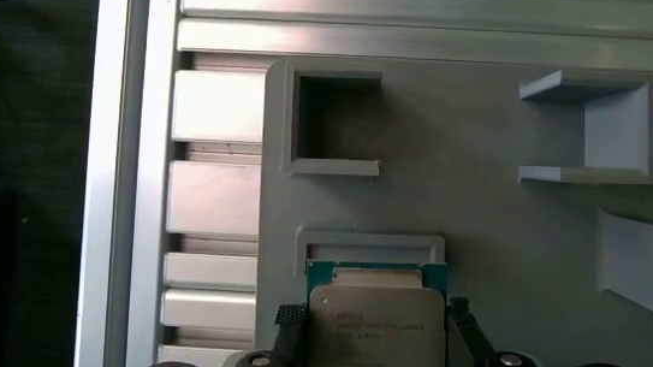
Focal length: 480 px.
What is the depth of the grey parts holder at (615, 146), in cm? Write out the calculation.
Real span ≈ 3.8 cm
Edges: (586, 71), (586, 183)
Span in the image = 183 - 71 = 112 px
Depth = focal length · real span / span in the image = 480 · 3.8 / 112 = 16.3 cm
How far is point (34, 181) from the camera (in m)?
1.072
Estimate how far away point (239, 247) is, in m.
0.208
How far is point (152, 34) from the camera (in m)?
0.211
